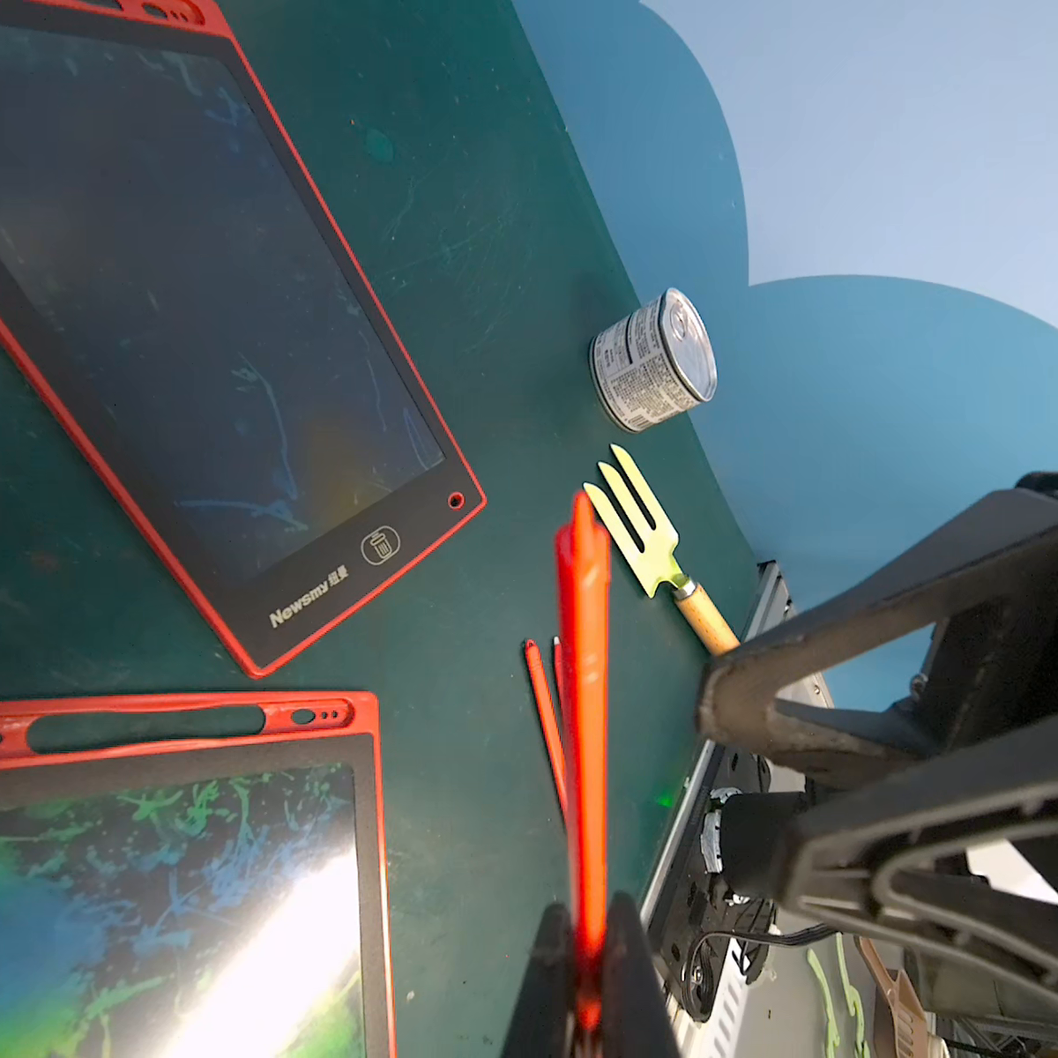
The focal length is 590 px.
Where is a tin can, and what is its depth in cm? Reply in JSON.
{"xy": [656, 361], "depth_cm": 38.2}
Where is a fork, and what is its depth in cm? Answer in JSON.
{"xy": [642, 526], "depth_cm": 40.9}
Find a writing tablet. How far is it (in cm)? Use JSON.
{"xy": [94, 897], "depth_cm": 15.7}
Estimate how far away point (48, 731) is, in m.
0.157
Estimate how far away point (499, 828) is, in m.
0.267
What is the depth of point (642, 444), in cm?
44.4
